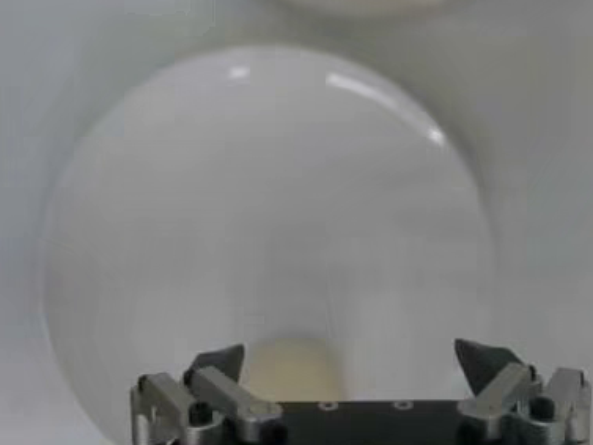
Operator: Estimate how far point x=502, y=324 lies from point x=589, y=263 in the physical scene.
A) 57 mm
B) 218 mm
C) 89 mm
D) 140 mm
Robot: C)
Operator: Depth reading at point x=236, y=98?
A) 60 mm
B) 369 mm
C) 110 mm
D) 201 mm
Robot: B)
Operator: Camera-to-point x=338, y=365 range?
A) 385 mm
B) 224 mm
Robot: A)
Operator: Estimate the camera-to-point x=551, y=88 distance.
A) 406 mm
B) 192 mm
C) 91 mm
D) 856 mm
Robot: A)
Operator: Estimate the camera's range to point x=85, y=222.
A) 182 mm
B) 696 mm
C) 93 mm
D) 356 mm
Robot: D)
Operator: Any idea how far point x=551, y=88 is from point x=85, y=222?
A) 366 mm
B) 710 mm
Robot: A)
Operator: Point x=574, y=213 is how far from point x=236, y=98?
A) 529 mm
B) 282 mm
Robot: B)
